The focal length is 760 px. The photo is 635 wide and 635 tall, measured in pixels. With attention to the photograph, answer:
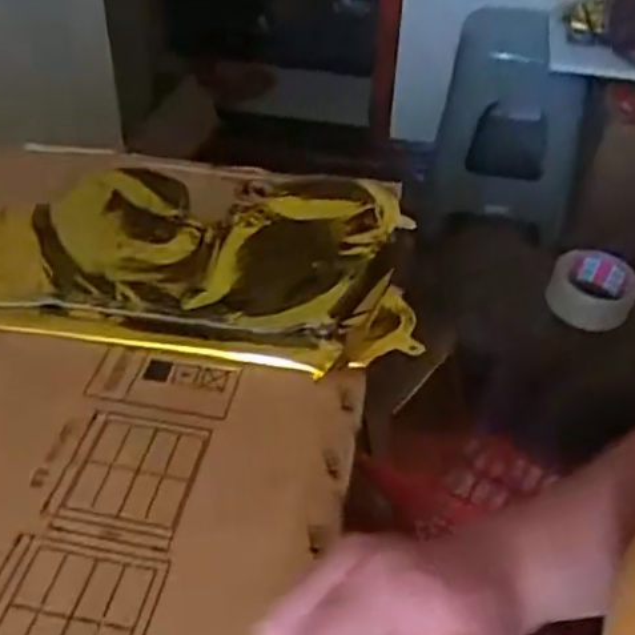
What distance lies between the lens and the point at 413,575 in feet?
0.95

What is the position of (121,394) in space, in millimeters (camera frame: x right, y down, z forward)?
(-122, 48, 469)

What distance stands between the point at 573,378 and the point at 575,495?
65.7 centimetres

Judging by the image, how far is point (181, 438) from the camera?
44.1 cm

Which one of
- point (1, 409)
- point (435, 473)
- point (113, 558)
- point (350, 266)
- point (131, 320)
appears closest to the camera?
point (113, 558)

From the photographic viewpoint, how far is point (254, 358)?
495mm

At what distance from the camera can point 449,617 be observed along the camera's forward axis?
0.28m

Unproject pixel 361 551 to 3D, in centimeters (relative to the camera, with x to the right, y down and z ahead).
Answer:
(1.7, 9.1, 29.4)

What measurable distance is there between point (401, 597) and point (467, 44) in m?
2.06

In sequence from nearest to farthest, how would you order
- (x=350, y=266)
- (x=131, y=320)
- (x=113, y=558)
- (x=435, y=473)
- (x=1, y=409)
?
(x=113, y=558)
(x=1, y=409)
(x=131, y=320)
(x=350, y=266)
(x=435, y=473)

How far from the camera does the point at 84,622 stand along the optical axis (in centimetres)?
35.3

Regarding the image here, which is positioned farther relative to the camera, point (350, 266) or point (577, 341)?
point (577, 341)

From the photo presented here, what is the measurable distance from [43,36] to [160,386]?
0.72 meters

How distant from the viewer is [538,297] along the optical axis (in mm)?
1039

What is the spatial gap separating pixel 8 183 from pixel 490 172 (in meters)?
1.96

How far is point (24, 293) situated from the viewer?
1.760 ft

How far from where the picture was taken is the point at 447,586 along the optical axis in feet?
0.95

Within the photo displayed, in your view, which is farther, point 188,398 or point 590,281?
point 590,281

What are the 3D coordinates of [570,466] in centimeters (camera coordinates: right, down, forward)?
(32.6, 19.3, 98.3)

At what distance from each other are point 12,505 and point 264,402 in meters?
0.15

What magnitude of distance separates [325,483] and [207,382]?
0.347 feet

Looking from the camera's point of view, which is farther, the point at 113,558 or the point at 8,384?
the point at 8,384

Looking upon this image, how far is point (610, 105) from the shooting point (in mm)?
2068
